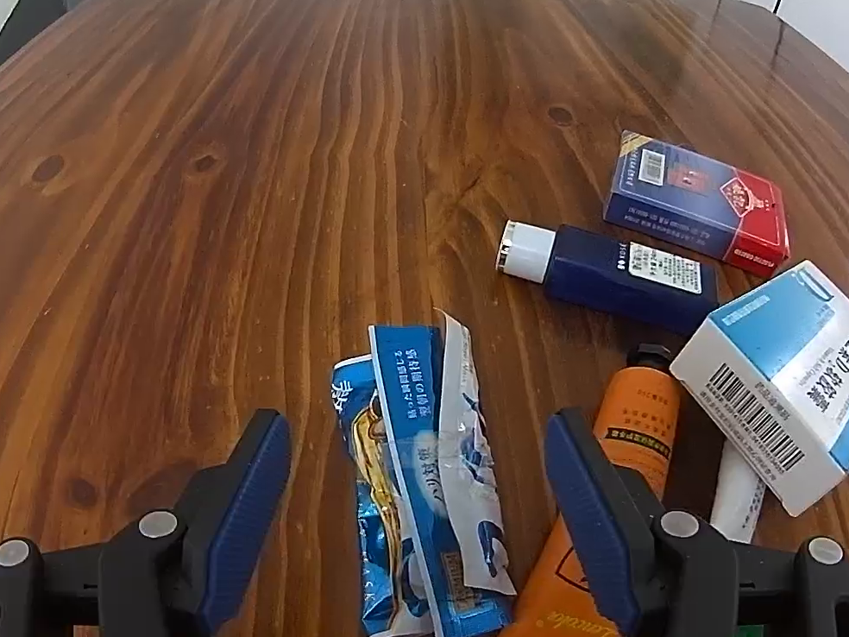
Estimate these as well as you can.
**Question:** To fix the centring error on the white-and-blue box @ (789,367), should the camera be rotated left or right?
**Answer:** Right

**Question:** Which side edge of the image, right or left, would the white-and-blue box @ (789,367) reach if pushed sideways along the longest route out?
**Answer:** Left

